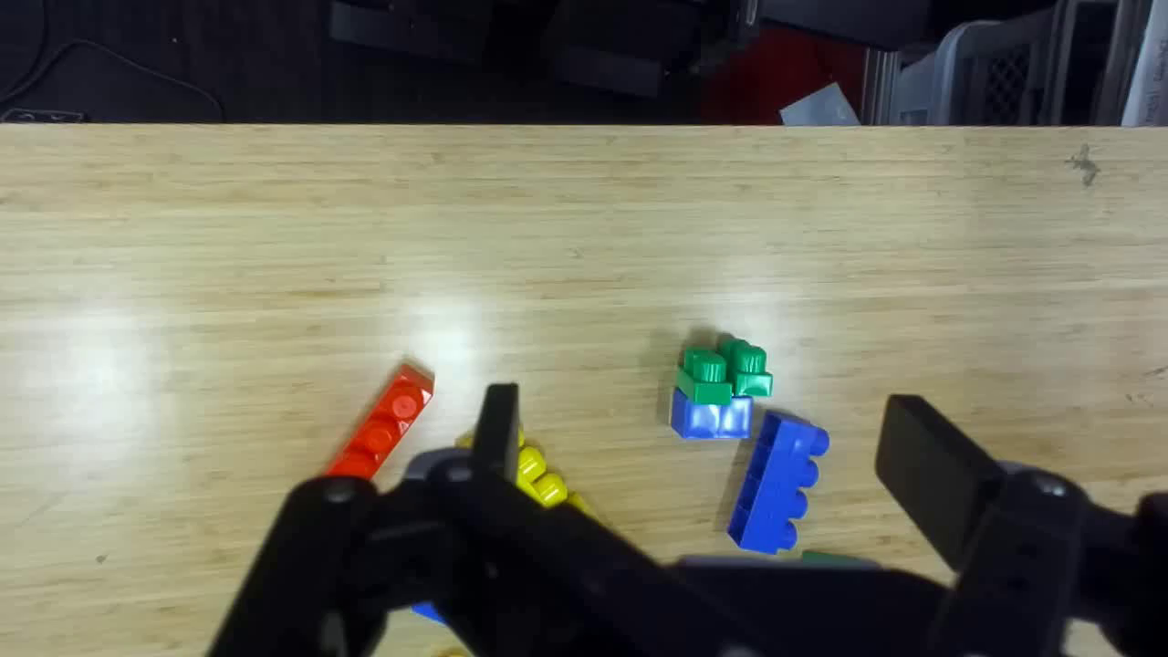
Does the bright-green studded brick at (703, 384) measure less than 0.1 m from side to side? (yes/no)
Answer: yes
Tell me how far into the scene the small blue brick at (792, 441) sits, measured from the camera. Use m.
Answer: It's 0.60 m away.
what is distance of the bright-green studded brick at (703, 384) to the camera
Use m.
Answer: Approximately 0.54 m.
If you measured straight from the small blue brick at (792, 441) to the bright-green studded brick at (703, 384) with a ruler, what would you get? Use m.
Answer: Estimated: 0.12 m.
